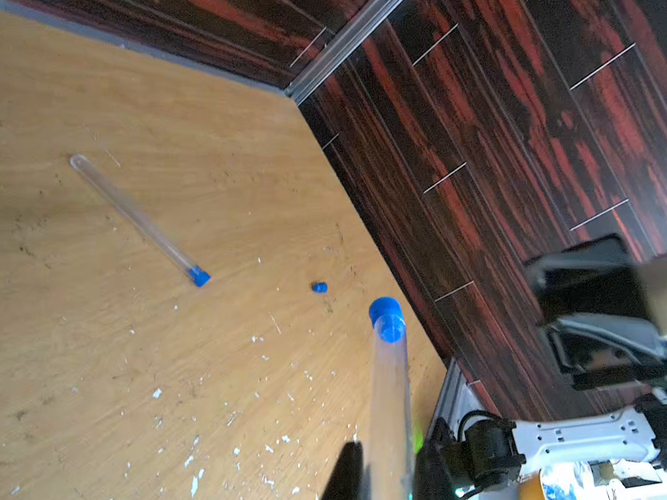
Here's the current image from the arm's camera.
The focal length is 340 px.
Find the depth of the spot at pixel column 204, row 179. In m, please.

0.490 meters

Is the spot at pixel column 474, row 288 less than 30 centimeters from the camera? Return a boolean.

False

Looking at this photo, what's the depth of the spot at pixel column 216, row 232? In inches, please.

18.1 inches

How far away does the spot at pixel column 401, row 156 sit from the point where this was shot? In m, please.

0.760 meters

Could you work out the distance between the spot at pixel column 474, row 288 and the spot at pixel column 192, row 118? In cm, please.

62.6 centimeters

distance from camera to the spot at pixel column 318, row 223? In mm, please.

657 millimeters

